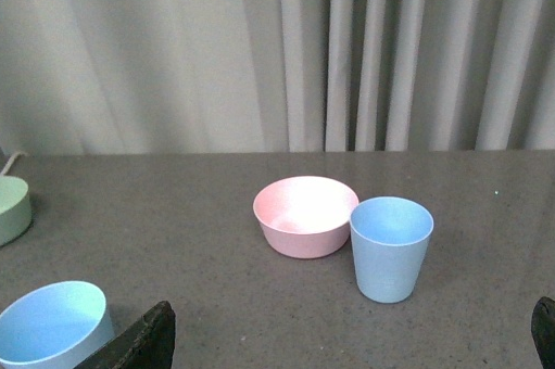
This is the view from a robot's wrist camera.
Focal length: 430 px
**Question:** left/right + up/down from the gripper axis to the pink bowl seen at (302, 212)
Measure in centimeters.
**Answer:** 2.7 left / 20.2 down

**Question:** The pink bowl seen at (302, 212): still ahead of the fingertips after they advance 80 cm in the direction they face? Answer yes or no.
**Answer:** No.

